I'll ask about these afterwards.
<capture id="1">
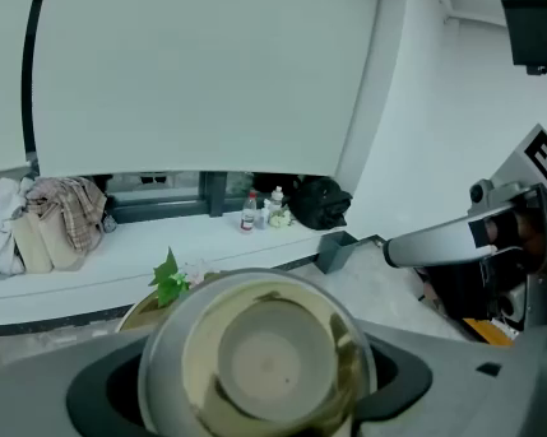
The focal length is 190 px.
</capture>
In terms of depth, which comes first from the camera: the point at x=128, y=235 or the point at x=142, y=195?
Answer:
Should be the point at x=128, y=235.
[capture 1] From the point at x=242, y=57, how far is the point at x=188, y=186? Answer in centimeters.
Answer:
Around 81.3 cm.
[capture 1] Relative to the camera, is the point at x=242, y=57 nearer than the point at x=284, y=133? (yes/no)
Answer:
Yes
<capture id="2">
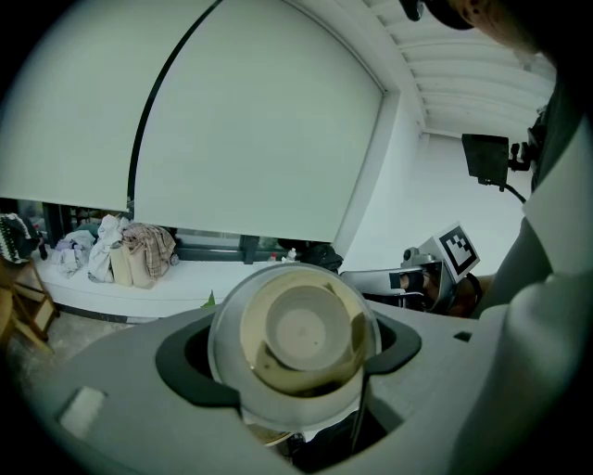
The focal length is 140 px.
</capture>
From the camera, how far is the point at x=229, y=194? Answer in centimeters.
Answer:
Close to 82.7 cm.
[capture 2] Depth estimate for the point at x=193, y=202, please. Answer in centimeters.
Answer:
I'd say 73.0 cm.
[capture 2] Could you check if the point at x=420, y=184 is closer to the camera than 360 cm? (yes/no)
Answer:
Yes
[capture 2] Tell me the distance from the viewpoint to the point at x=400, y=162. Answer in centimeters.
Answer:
Looks like 130.6 cm.
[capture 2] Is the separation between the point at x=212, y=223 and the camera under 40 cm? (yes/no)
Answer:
No
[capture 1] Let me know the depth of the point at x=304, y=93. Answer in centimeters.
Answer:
I'd say 97.8 cm.
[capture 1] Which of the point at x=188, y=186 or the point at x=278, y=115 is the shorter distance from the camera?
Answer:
The point at x=278, y=115 is the nearer one.
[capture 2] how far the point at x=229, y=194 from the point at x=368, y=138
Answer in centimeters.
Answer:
That's roughly 146.5 cm.
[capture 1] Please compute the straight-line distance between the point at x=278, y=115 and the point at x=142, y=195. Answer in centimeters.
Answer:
Estimated: 92.0 cm.
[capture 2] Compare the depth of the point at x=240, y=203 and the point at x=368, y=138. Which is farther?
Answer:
The point at x=368, y=138 is more distant.
